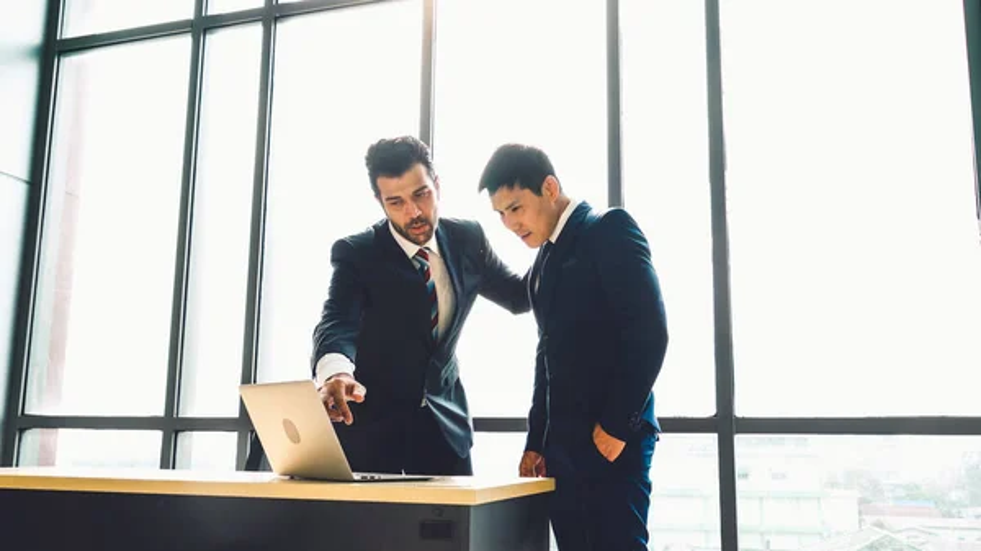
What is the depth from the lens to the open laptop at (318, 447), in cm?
172.9
